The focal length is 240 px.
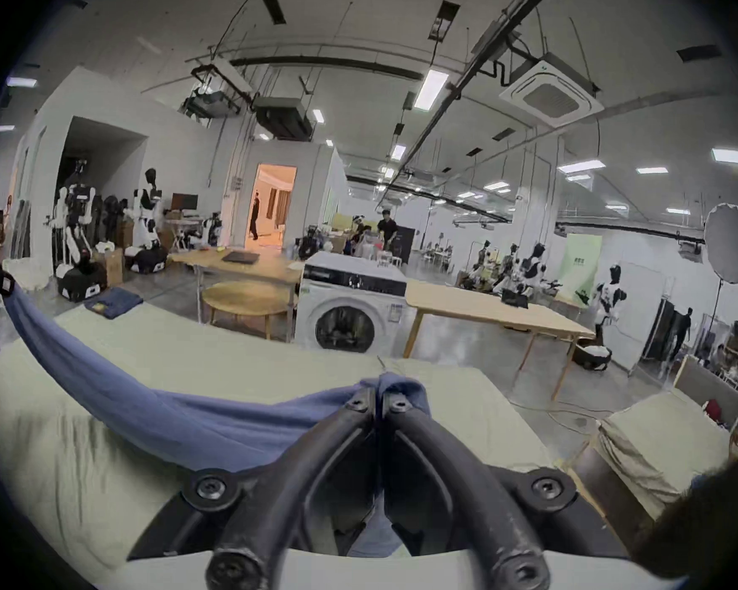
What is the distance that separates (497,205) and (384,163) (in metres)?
4.384

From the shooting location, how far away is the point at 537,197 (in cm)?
498.9

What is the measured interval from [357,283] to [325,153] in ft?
18.190

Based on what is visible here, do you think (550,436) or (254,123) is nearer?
(550,436)

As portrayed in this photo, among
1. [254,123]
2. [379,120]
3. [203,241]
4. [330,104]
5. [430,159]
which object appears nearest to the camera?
[203,241]

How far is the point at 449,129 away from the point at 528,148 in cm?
280.1

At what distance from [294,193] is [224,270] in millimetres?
5066

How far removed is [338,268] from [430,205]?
7.164 meters

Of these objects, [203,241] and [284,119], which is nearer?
[203,241]

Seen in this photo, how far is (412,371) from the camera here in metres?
0.903

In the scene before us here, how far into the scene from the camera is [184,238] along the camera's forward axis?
330.4cm

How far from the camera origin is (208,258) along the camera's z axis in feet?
4.526

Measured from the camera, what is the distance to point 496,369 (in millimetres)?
2263

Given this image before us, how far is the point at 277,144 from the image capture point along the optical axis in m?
5.167

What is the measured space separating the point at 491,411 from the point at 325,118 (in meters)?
9.367

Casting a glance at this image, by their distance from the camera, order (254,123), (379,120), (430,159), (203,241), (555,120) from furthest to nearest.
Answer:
(430,159), (379,120), (254,123), (203,241), (555,120)

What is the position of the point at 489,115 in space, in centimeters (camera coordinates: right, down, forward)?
(335.6, -503.6, 489.2)

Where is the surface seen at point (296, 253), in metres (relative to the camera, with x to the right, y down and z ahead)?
(-0.827, -0.471, 2.631)

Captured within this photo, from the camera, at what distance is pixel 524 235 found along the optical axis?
5306mm

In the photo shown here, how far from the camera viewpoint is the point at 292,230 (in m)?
5.855

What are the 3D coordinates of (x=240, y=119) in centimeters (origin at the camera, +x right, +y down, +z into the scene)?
(-323.5, -426.1, 427.6)

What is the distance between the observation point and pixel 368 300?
1305 mm

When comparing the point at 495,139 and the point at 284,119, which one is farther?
the point at 495,139
